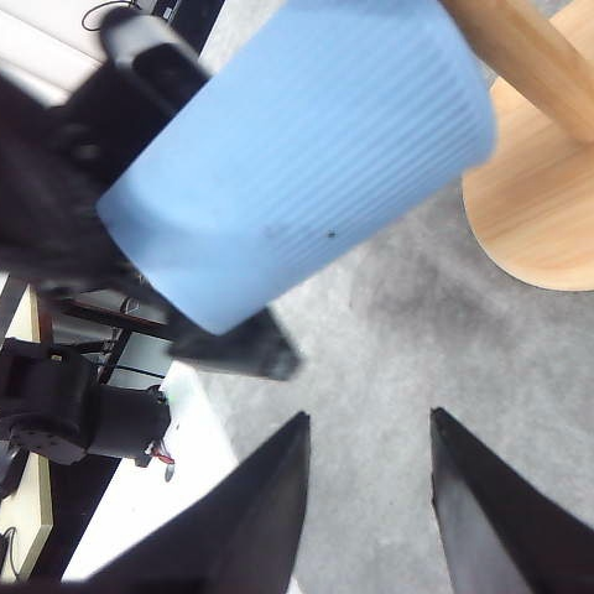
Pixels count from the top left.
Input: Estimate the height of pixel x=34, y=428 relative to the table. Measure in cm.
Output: 10.5 cm
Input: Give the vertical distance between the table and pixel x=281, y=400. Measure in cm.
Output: 0.0 cm
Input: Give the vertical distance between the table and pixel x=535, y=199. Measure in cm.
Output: 1.6 cm
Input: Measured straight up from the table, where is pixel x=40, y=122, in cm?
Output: 19.6 cm
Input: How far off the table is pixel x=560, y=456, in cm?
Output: 0.0 cm
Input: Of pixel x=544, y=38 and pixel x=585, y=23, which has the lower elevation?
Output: Pixel x=585, y=23
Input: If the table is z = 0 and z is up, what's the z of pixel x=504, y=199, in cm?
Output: 1.7 cm
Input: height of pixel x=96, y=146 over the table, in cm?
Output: 17.9 cm
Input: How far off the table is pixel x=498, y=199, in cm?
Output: 1.6 cm
